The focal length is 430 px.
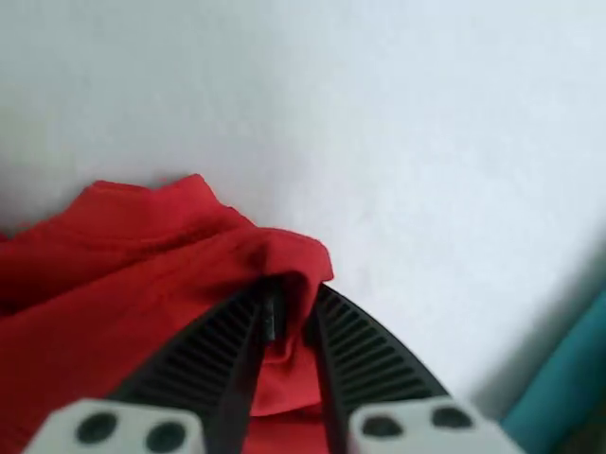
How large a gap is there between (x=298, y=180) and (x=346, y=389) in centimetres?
7.7

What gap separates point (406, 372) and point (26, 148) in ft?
0.448

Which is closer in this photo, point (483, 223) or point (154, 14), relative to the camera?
point (154, 14)

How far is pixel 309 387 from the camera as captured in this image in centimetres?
14.3

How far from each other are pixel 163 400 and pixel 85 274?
0.242 ft

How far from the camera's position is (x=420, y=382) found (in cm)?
8.8

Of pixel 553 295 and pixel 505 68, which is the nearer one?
pixel 505 68

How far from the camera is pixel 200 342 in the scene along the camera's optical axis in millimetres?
97

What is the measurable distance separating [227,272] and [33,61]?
0.292 ft

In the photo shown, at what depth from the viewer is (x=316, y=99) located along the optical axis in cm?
13.7

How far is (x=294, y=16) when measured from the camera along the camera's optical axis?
0.129m

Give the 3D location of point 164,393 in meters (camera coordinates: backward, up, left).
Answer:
(-0.083, -0.032, 0.029)

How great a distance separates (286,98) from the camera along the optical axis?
137mm

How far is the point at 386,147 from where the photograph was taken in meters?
0.141

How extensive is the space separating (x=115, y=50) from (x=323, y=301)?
9.9 cm

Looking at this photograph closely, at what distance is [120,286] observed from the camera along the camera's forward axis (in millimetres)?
135

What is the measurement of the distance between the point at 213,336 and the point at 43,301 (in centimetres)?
7.5

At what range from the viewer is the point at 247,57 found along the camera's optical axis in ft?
0.435

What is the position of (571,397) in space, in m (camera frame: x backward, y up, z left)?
(-0.148, -0.059, -0.090)

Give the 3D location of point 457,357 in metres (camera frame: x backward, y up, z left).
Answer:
(-0.167, -0.050, -0.057)
